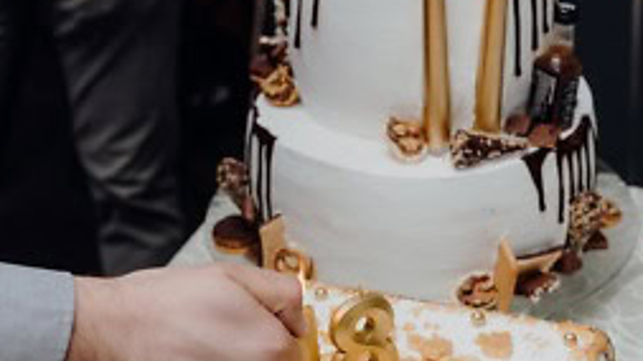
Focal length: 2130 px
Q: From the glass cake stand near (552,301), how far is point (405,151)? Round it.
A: ~0.2 m
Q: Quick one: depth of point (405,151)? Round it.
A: ~1.6 m
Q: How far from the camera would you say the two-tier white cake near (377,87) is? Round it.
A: ~1.6 m
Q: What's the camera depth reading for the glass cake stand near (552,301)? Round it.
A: ~1.7 m
